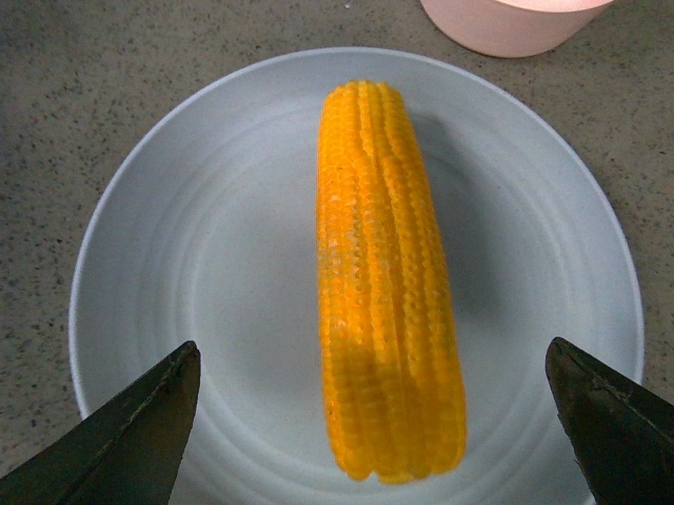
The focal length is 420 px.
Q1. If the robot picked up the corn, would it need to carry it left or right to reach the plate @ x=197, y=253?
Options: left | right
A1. left

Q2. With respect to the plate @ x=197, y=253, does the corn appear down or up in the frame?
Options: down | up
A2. down

